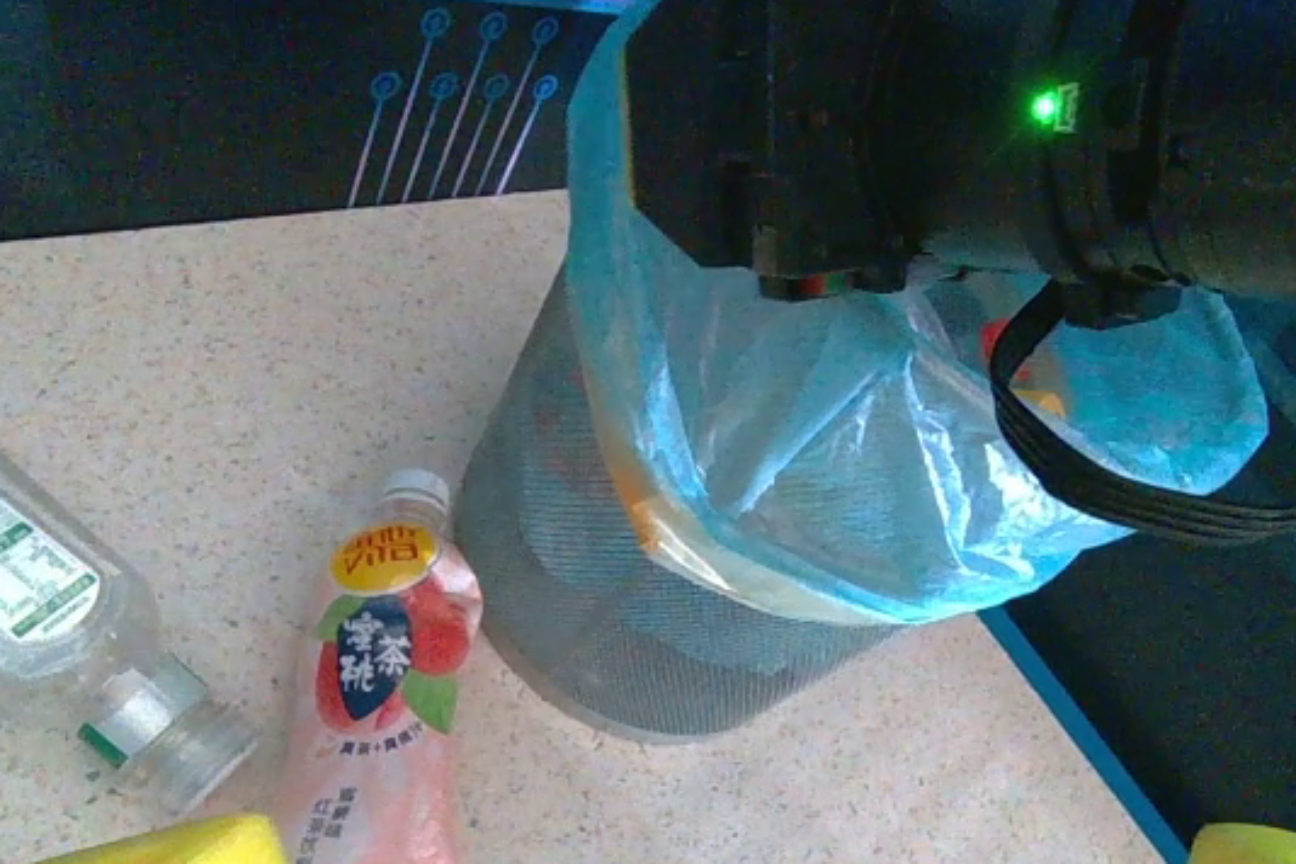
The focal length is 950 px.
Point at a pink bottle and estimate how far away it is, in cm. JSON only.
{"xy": [365, 799], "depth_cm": 33.0}
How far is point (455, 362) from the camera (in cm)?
54.0
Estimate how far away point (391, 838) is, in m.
0.33
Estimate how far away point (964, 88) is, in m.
0.15
